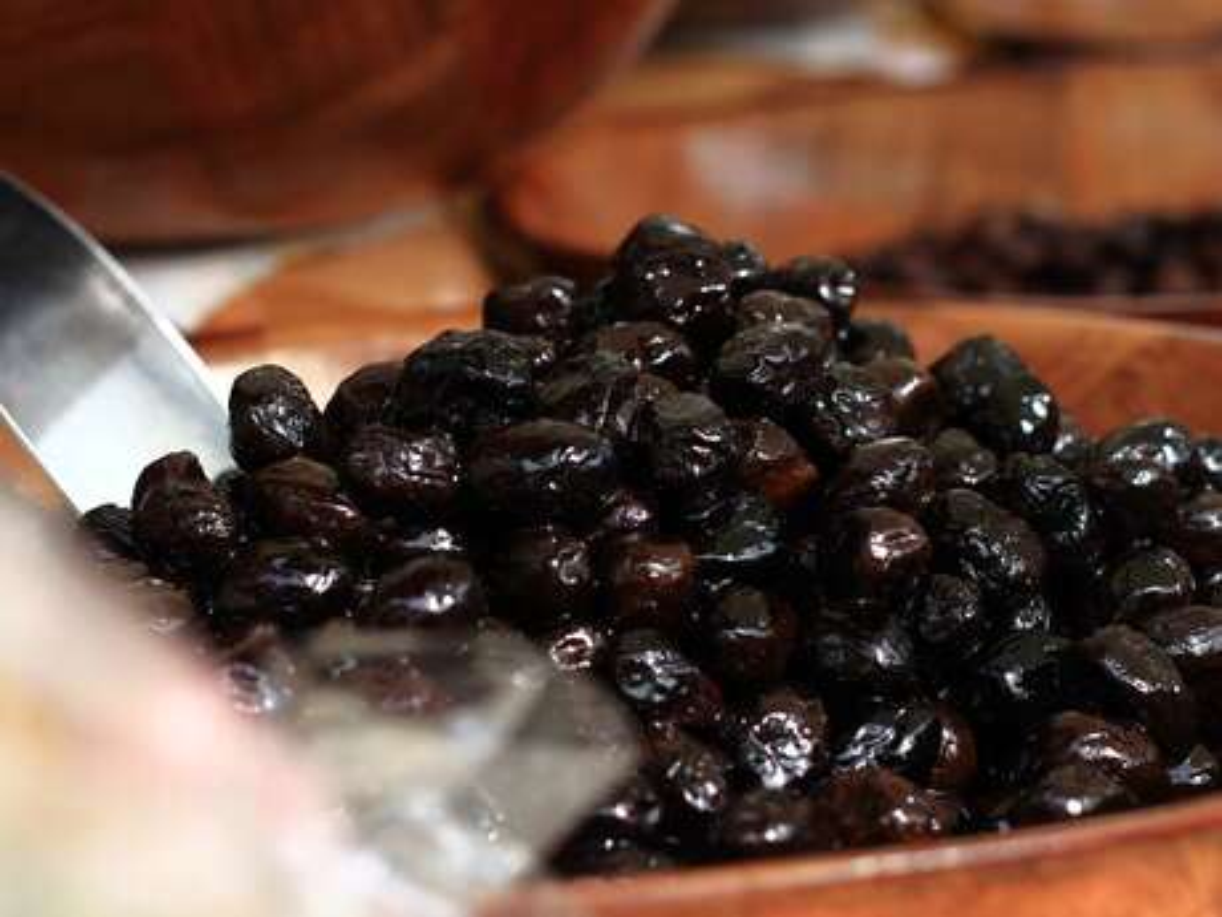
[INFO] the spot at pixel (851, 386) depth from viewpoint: 490 mm
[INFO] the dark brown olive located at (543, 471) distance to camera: 448 mm
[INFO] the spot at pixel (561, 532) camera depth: 454 mm
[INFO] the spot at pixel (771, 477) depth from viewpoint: 473 mm
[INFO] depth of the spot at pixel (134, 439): 520 mm
